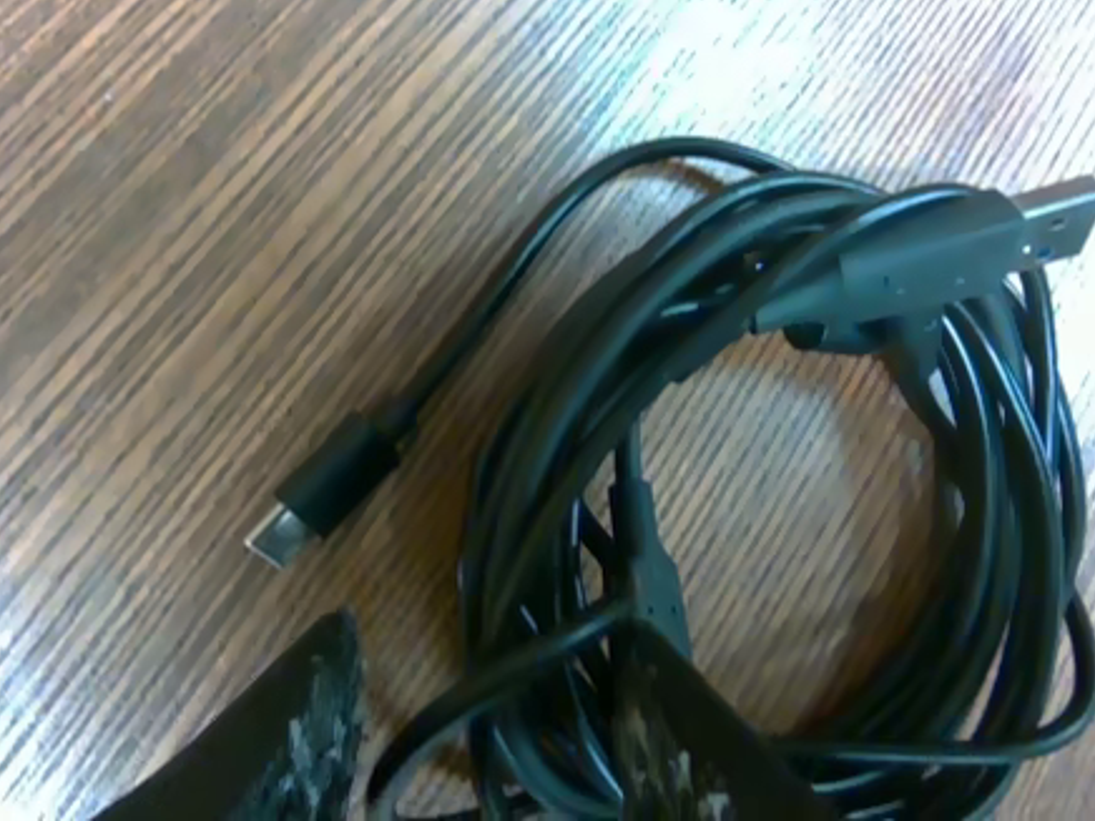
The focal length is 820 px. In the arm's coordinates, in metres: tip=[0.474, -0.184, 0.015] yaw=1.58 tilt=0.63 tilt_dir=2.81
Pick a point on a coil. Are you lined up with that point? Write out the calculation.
Coil: pixel (797, 470)
Spot straight below the gripper: (469, 640)
Error right in the picture: about 0.060 m
Error up in the picture: about 0.023 m
Picture right, in the arm's axes = (cos(yaw), sin(yaw)) = (cos(1.58), sin(1.58)) = (-0.009, 1.000)
Picture up, in the arm's axes = (-sin(yaw), cos(yaw)) = (-1.000, -0.009)
Move = error right * picture right + error up * picture up = 0.060 * (-0.009, 1.000) + 0.023 * (-1.000, -0.009) = (-0.024, 0.060) m
Goal = tip + move = (0.474, -0.184) + (-0.024, 0.060) = (0.450, -0.124) m
Length of the move = sqrt((-0.024)^2 + 0.060^2) = 0.065 m
Lined up (within 0.02 m)? 0.065 >= 0.02, so no
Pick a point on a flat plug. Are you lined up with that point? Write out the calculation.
Flat plug: pixel (1033, 217)
Spot straight below the gripper: (469, 640)
Error right in the picture: about 0.077 m
Error up in the picture: about 0.058 m
Picture right, in the arm's axes = (cos(yaw), sin(yaw)) = (cos(1.58), sin(1.58)) = (-0.009, 1.000)
Picture up, in the arm's axes = (-sin(yaw), cos(yaw)) = (-1.000, -0.009)
Move = error right * picture right + error up * picture up = 0.077 * (-0.009, 1.000) + 0.058 * (-1.000, -0.009) = (-0.059, 0.076) m
Goal = tip + move = (0.474, -0.184) + (-0.059, 0.076) = (0.415, -0.108) m
Length of the move = sqrt((-0.059)^2 + 0.076^2) = 0.096 m
Lined up (within 0.02 m)? 0.096 >= 0.02, so no
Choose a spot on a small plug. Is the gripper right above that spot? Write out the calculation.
Small plug: pixel (302, 520)
Spot straight below the gripper: (469, 640)
Error right in the picture: about -0.022 m
Error up in the picture: about 0.015 m
Picture right, in the arm's axes = (cos(yaw), sin(yaw)) = (cos(1.58), sin(1.58)) = (-0.009, 1.000)
Picture up, in the arm's axes = (-sin(yaw), cos(yaw)) = (-1.000, -0.009)
Move = error right * picture right + error up * picture up = -0.022 * (-0.009, 1.000) + 0.015 * (-1.000, -0.009) = (-0.015, -0.022) m
Goal = tip + move = (0.474, -0.184) + (-0.015, -0.022) = (0.459, -0.206) m
Length of the move = sqrt((-0.015)^2 + (-0.022)^2) = 0.027 m
Lined up (within 0.02 m)? 0.027 >= 0.02, so no
